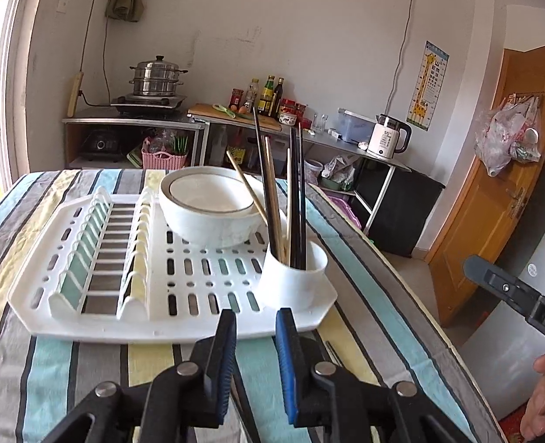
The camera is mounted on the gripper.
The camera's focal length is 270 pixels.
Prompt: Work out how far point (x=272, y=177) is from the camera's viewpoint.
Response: 29.7 cm

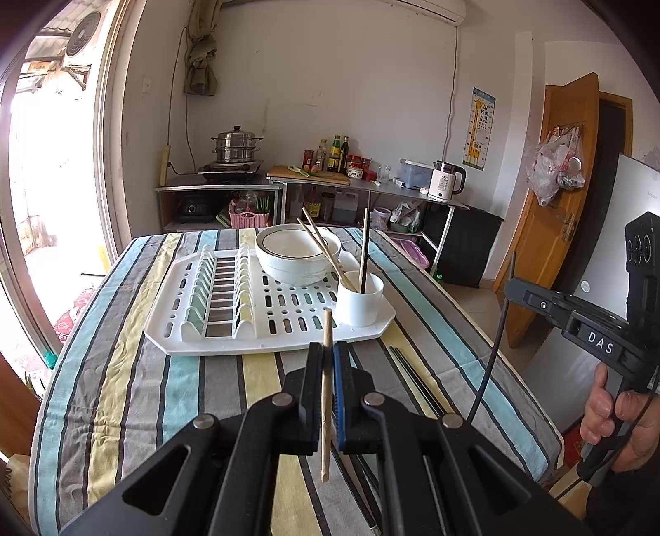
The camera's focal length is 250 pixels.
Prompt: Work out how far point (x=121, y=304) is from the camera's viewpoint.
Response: 34.6 cm

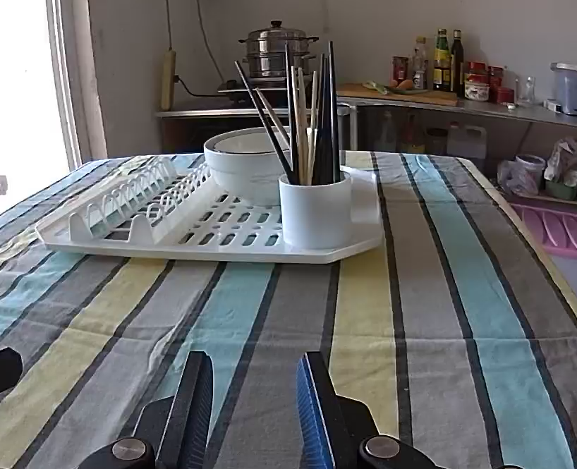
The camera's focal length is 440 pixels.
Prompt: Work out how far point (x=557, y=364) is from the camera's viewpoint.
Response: 25.0 cm

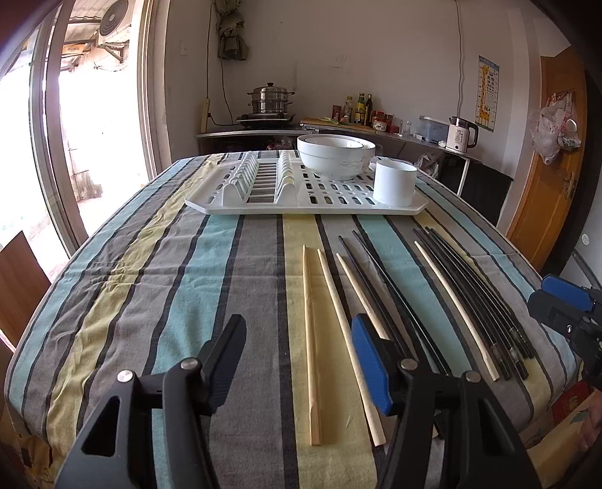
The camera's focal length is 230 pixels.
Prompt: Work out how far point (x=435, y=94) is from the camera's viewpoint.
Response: 118.6 cm

